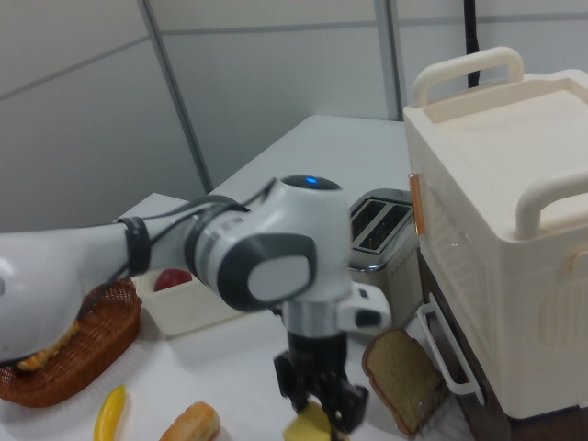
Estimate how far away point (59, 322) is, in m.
0.476
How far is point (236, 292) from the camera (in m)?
0.561
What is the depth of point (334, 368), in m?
0.671
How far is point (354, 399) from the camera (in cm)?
66.1
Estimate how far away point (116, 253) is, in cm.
59.6
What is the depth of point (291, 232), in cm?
58.3
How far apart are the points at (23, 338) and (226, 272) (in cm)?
18.9
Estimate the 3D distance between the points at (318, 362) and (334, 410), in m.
0.079
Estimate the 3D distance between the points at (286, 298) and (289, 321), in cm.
7.4
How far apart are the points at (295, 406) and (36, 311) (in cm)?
40.1
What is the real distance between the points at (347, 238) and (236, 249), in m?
0.135
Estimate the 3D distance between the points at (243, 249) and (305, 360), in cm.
18.7
